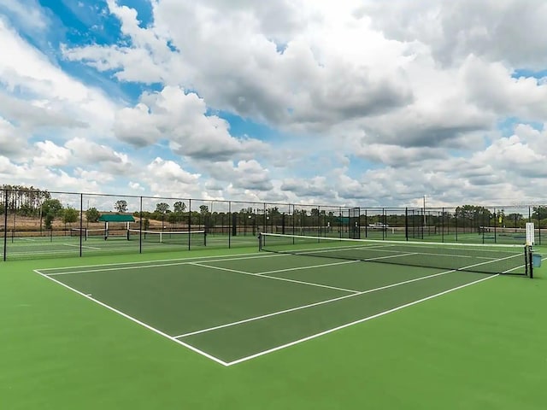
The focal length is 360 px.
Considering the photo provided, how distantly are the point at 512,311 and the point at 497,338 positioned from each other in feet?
6.62

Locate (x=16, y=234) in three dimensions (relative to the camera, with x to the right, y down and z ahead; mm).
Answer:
(-25386, 2915, 35781)

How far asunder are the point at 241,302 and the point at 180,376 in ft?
11.6

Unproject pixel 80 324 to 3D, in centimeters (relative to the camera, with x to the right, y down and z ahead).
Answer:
(-305, 189, 573)

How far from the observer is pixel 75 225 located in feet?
138

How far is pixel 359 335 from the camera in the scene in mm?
5203

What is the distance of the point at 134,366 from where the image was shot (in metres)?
4.05

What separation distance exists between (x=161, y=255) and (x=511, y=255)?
55.6ft

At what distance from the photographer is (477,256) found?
57.2ft

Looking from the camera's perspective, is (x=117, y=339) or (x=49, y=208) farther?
(x=49, y=208)

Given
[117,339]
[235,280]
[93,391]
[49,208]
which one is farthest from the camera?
[49,208]

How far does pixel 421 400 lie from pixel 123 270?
10.8 metres

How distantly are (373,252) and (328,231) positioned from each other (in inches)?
756

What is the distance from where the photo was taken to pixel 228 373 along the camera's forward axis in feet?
12.7

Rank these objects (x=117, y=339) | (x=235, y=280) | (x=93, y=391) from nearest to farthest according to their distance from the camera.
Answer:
1. (x=93, y=391)
2. (x=117, y=339)
3. (x=235, y=280)

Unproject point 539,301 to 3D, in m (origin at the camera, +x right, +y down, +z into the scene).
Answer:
(5.54, 2.00, 7.53)

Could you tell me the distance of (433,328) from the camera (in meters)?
5.57

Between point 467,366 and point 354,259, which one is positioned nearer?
point 467,366

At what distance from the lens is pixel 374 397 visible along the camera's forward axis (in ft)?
11.0

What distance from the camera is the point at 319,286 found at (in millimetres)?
9203

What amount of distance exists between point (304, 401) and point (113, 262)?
12.7m

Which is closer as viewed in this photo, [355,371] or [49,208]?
[355,371]

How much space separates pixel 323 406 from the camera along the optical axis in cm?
319
